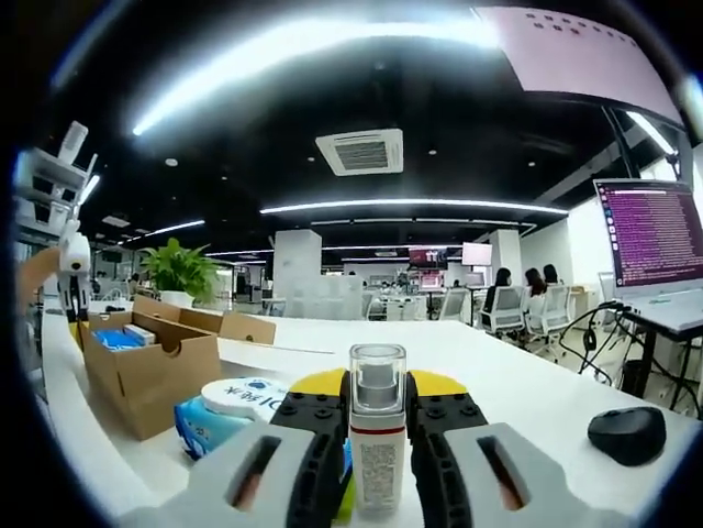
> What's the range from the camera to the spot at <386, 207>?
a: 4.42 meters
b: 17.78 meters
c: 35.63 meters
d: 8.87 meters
a
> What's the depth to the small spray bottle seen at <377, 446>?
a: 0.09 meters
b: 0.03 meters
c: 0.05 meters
a
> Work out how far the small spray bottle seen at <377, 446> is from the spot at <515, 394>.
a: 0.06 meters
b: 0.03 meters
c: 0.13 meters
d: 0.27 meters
d
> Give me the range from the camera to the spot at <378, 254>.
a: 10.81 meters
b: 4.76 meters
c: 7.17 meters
b
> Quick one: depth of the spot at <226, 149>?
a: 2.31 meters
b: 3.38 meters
a
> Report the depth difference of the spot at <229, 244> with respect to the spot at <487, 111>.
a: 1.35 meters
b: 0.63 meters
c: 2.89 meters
c
